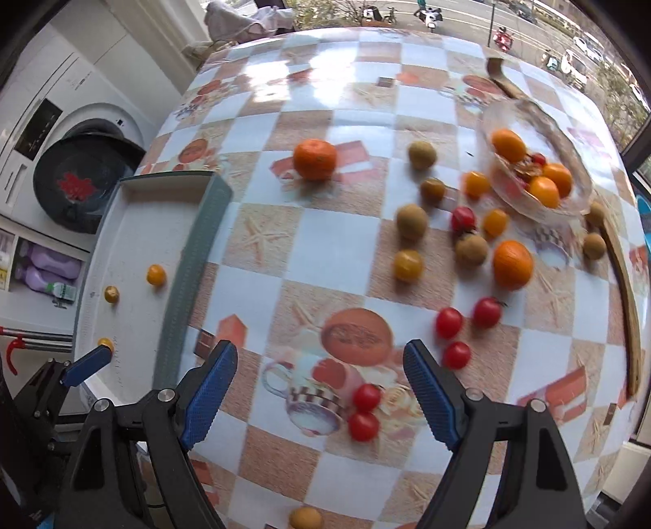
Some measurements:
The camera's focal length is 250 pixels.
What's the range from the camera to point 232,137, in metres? 0.258 metres
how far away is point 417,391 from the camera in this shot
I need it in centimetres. 9.4 centimetres
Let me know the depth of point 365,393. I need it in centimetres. 15.3 centimetres
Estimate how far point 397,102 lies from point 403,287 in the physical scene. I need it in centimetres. 20.5 centimetres
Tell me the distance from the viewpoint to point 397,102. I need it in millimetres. 217 millimetres
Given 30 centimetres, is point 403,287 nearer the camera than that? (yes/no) Yes
